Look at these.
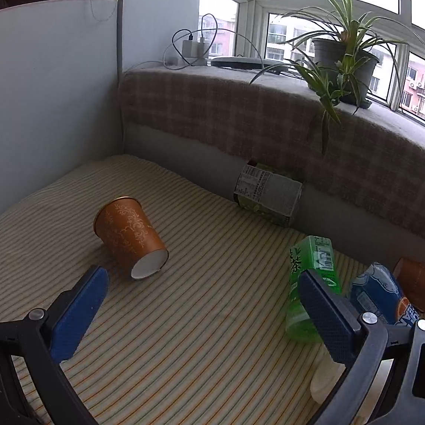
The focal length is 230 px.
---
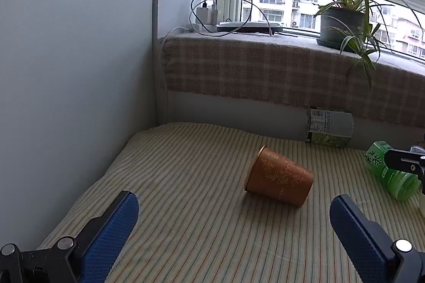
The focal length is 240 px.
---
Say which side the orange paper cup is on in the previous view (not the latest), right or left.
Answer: left
